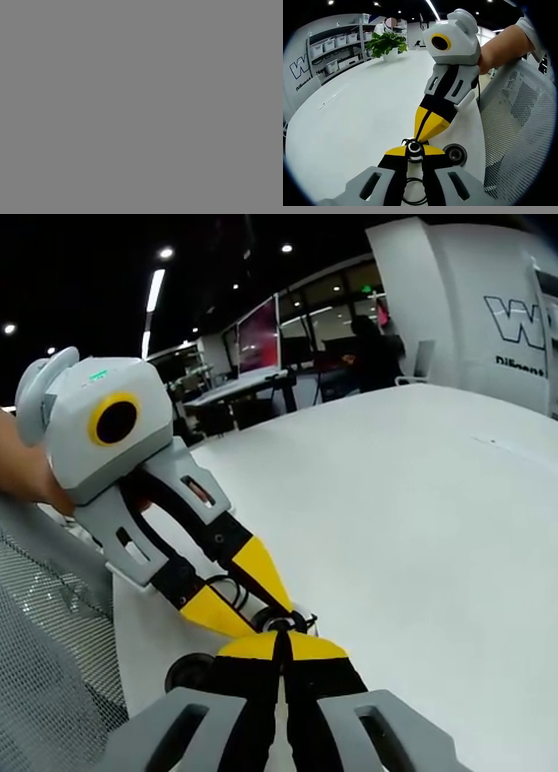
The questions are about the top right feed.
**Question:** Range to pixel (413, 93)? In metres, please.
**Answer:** approximately 0.279 m

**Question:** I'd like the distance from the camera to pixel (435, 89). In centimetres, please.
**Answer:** approximately 13.1 cm

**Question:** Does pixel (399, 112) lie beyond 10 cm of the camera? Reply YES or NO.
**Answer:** YES

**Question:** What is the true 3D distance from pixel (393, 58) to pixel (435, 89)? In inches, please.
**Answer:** approximately 29.3 in

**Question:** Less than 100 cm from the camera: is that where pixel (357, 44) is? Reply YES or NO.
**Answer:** NO

